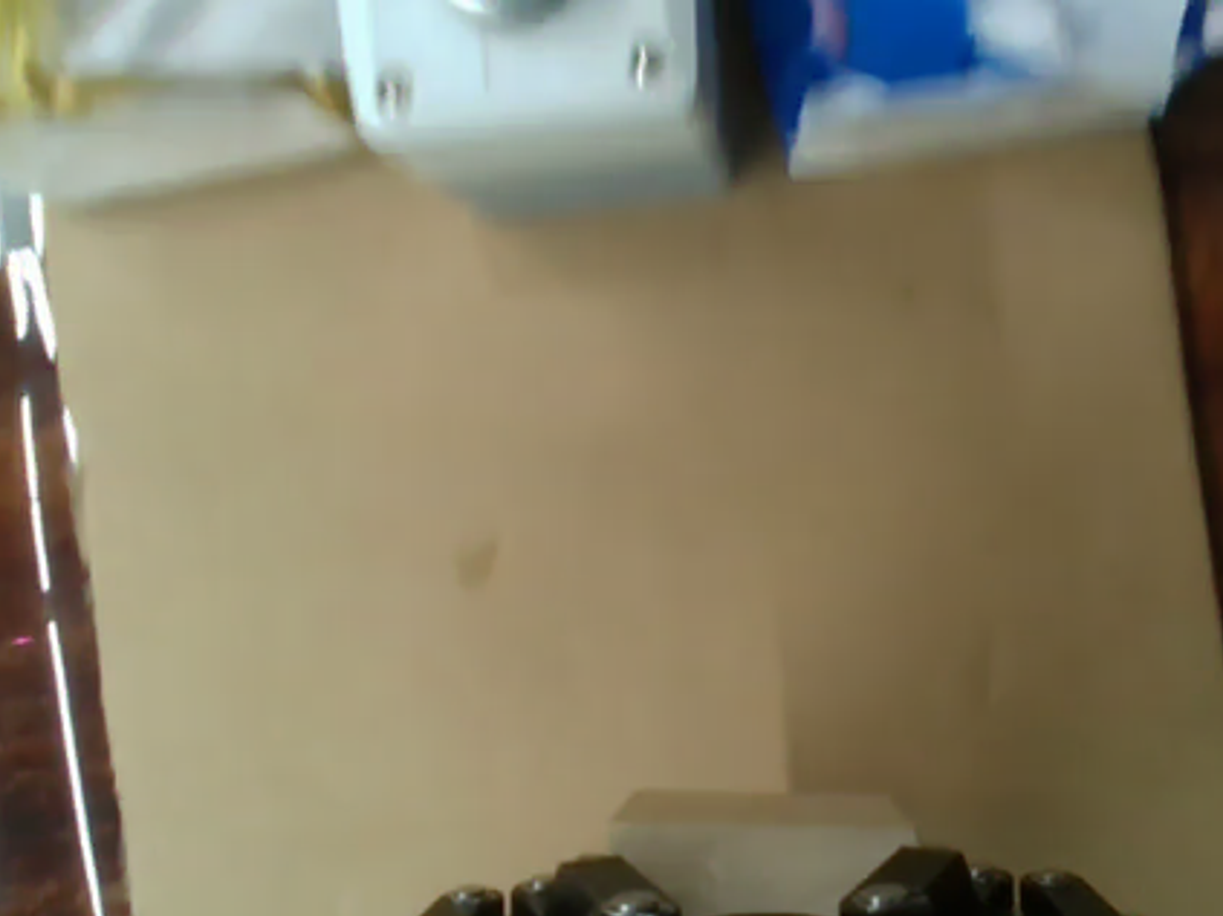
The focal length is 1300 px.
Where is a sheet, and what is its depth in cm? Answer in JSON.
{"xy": [573, 492], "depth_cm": 34.1}
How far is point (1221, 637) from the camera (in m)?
0.331
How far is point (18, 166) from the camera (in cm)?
31.8
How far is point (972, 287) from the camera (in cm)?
33.5
